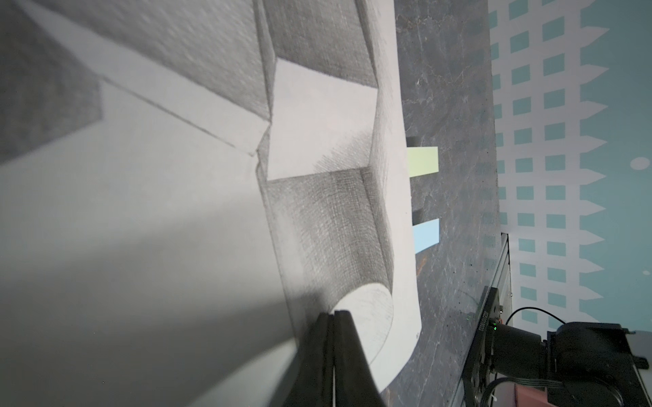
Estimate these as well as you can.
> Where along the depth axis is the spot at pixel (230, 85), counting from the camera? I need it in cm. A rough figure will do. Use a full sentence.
The spot at pixel (230, 85) has a depth from the camera of 6 centimetres.
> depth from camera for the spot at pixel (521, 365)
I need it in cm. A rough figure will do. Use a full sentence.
Along the camera's viewing axis, the spot at pixel (521, 365) is 30 centimetres out.
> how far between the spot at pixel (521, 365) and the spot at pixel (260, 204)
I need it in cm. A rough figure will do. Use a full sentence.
The distance separating the spot at pixel (521, 365) and the spot at pixel (260, 204) is roughly 41 centimetres.
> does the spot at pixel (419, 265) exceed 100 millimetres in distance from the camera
yes
